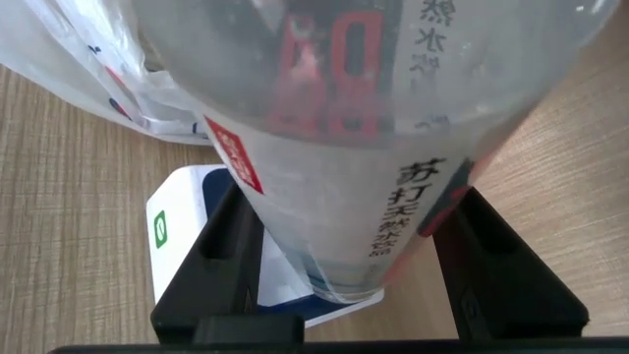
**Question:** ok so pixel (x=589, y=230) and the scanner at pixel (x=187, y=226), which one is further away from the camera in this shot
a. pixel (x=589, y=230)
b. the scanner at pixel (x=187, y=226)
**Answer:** a. pixel (x=589, y=230)

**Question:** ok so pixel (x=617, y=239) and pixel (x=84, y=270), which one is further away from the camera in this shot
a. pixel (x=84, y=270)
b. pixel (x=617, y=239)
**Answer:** b. pixel (x=617, y=239)

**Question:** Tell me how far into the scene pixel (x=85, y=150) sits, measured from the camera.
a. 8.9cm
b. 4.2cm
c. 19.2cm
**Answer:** c. 19.2cm

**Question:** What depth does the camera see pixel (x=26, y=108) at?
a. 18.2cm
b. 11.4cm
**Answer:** a. 18.2cm

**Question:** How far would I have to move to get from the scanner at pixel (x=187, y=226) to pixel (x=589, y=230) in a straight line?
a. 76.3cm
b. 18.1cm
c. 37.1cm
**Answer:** c. 37.1cm

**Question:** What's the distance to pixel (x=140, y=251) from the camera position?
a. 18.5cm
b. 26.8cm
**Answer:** a. 18.5cm

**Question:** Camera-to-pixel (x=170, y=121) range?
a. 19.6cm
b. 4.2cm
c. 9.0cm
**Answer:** a. 19.6cm

